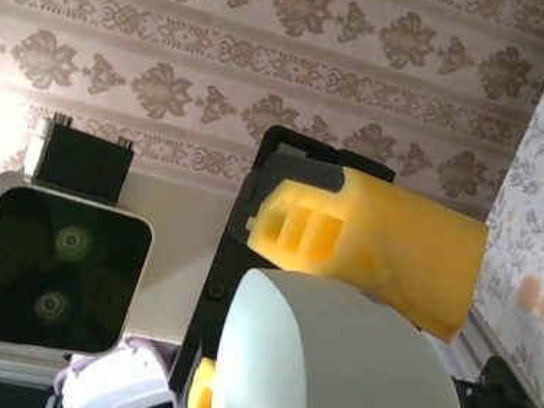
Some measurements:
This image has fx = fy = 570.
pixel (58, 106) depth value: 70.8 centimetres
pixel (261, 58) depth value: 69.7 centimetres
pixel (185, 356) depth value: 17.1 centimetres
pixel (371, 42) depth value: 69.3 centimetres
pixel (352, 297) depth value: 8.7 centimetres
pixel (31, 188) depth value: 14.5 centimetres
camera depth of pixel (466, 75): 71.2 centimetres
